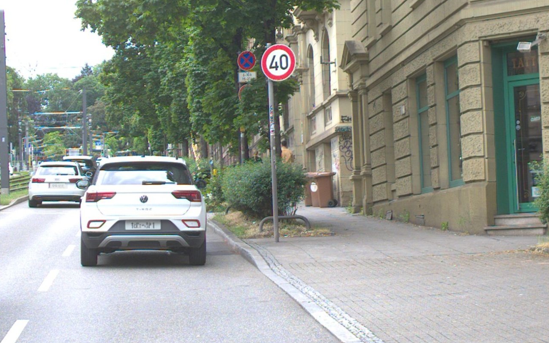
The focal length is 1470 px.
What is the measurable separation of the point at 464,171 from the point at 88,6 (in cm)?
761

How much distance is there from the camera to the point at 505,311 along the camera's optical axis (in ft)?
44.2

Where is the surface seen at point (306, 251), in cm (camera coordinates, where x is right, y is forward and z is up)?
(46, 2152, -116)

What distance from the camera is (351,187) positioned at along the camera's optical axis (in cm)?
3889

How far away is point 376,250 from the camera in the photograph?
21412 millimetres

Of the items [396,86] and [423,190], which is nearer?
[423,190]

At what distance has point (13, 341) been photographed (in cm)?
1224

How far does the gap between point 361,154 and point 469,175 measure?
12.4 metres

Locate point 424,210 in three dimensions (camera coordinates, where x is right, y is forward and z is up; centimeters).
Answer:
(292, 2870, -76)

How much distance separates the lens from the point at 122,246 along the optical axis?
1957 cm

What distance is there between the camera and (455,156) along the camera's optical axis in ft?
86.2

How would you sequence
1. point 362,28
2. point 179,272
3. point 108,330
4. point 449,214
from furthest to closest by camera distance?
point 362,28, point 449,214, point 179,272, point 108,330

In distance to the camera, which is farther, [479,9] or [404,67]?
[404,67]

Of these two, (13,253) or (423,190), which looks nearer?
(13,253)

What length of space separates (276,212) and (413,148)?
13.0ft

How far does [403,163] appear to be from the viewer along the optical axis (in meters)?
31.5

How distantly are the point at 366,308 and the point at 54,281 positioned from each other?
5.28 metres

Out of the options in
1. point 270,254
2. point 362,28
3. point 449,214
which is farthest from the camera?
point 362,28

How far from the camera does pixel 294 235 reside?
25.1 meters

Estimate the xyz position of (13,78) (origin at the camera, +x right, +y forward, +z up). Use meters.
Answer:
(-10.03, 56.22, 3.54)

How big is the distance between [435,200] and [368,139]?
7896 millimetres

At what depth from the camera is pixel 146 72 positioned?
228 ft

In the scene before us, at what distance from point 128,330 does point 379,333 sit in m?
2.28
